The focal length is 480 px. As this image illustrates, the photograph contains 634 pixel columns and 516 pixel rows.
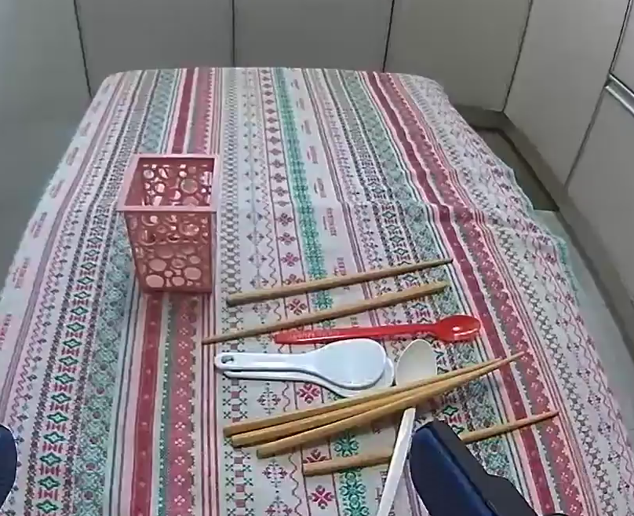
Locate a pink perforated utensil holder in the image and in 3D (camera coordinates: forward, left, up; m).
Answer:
(171, 223), at (0.367, 0.114, 0.028)

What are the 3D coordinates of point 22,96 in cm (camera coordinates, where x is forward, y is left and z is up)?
(77.3, 55.4, 32.8)

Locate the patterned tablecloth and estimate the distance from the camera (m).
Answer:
(151, 466), 0.306 m

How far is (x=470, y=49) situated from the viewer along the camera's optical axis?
48.76 inches

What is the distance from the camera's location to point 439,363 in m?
0.41

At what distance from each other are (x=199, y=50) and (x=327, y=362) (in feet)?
3.41

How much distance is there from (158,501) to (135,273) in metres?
0.20

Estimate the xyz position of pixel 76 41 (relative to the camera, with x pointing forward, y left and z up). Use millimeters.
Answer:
(1050, 593, 581)

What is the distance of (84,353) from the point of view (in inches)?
14.26

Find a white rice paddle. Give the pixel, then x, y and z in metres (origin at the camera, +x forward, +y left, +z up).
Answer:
[309, 366], at (0.386, 0.005, -0.087)

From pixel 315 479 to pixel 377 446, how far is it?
2.21 inches

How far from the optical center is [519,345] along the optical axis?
439mm

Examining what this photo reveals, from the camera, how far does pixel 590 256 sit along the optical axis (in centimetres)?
102.8

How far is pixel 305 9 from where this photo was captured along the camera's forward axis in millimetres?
1117

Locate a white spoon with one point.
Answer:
(402, 442)

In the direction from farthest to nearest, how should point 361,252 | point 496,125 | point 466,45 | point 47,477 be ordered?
point 496,125
point 466,45
point 361,252
point 47,477

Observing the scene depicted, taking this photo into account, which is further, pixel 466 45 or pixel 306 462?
pixel 466 45

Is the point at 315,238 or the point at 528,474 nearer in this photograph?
the point at 528,474

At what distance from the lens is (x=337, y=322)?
0.43 metres

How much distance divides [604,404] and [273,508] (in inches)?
13.13

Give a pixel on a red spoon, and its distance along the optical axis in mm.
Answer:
(379,330), 423 mm

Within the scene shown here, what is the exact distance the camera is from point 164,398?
34.9 cm
